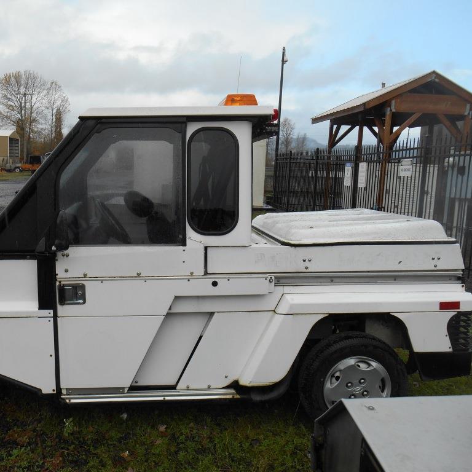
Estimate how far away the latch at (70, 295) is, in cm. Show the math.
Opposite edges: (57, 294), (85, 294)
True size ≈ 15.1 cm
Apparent size = 85 - 57 = 28 px
Focal length ≈ 470 px
Depth = focal length · true size / apparent size = 470 · 15.1 / 28 = 253.5 cm
